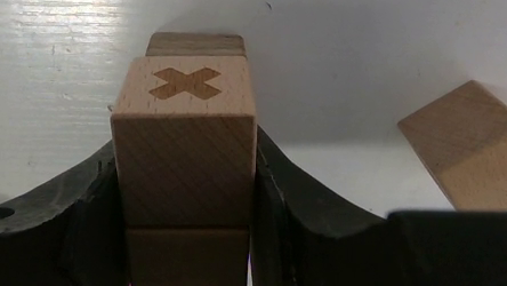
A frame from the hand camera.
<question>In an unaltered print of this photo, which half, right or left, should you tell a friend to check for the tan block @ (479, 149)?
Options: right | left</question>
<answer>right</answer>
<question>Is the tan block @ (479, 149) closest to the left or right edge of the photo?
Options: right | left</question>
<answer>right</answer>
